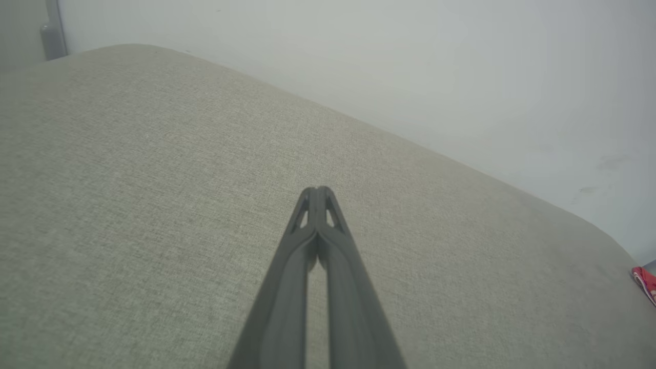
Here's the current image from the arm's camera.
In this picture, how far from the camera is the spot at pixel (x=98, y=75)? Use millimetres. Roughly is fine. Format: JSON
Answer:
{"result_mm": 289}
Quick one: the spot at pixel (x=262, y=251) nearer the lens than the spot at pixel (x=103, y=42)? Format: JSON
Answer:
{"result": true}
I want to know how far the spot at pixel (x=372, y=98) is from the spot at pixel (x=103, y=42). Use millimetres. Roughly is fine. Format: JSON
Answer:
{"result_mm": 688}
Is the spot at pixel (x=575, y=139) further away from the camera than the spot at pixel (x=69, y=242)? Format: JSON
Answer:
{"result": true}
Checking: how far is the spot at pixel (x=372, y=98) from my camera right now? Use millimetres. Roughly is fine. Format: JSON
Answer:
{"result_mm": 605}
